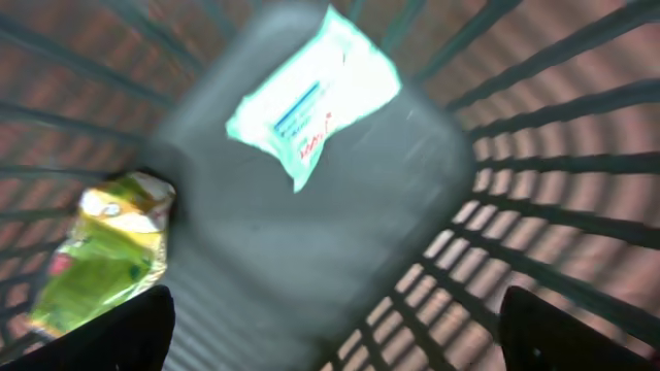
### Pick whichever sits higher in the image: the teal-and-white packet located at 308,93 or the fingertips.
the teal-and-white packet located at 308,93

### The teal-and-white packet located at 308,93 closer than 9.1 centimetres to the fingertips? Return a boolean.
false

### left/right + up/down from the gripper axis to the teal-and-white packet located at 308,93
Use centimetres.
1.7 centimetres left, 2.3 centimetres up

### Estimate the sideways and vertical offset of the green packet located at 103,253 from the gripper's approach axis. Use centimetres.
16.9 centimetres left, 8.1 centimetres down

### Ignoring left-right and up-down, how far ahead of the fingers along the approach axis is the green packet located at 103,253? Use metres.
about 0.129 metres

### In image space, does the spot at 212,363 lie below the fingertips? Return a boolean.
true

